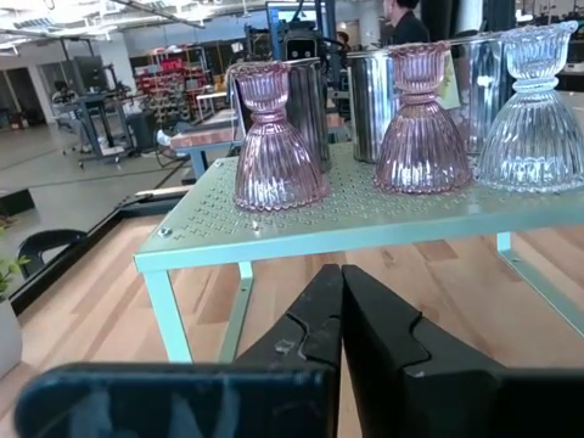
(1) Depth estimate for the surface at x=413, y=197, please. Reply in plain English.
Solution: Estimated at 10.1 inches.
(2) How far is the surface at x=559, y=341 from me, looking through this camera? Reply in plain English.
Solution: About 12.6 inches.
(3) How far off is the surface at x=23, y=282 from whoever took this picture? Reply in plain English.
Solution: Depth: 21.8 inches.
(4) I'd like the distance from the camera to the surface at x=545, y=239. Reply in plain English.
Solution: 18.6 inches or so.
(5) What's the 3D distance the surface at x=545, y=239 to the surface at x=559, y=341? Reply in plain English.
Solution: Close to 7.6 inches.
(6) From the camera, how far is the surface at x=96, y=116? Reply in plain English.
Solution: The camera is 151.3 inches from the surface at x=96, y=116.
